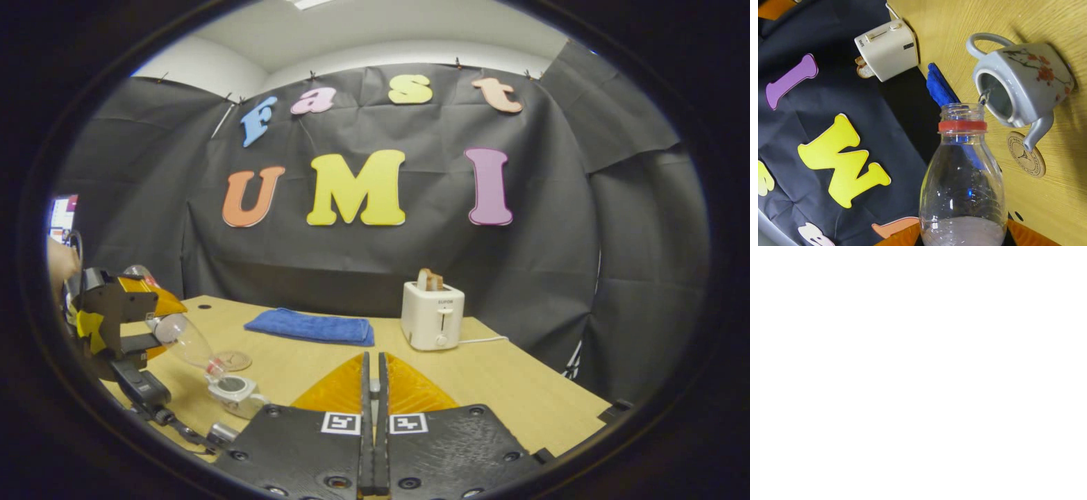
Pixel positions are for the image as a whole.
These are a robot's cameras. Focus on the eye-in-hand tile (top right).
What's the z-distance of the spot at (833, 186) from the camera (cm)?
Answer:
63.7
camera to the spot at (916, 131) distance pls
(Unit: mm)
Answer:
643
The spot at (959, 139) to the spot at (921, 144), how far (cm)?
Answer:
55.3
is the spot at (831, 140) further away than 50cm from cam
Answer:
yes
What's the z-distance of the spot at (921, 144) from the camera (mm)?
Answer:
638
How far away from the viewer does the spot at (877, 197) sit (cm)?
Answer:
63.8
